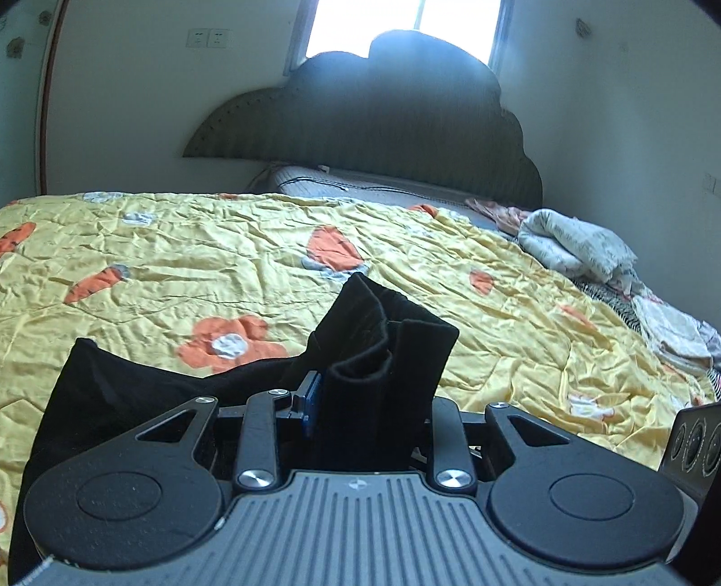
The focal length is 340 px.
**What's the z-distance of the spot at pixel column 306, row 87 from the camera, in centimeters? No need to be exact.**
The camera is 121 cm from the spot at pixel column 306, row 87.

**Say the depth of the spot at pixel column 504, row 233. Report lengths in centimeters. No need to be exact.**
Its depth is about 113 cm.

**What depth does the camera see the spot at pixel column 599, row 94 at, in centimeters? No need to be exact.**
About 131 cm.

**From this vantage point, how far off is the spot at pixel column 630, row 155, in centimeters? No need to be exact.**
The camera is 121 cm from the spot at pixel column 630, row 155.

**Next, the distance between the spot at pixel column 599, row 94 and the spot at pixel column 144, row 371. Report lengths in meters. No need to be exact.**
2.25 m

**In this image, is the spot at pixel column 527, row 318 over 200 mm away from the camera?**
yes

